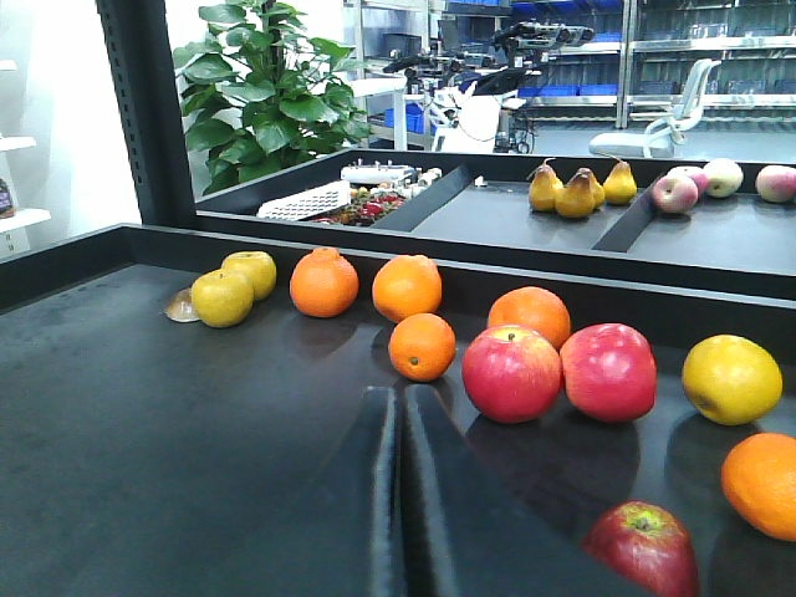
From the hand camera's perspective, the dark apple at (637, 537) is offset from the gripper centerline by 19.9 centimetres down.
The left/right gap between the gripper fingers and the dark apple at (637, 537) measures 14.0 centimetres right.
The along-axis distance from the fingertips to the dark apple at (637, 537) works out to 18.0 centimetres.
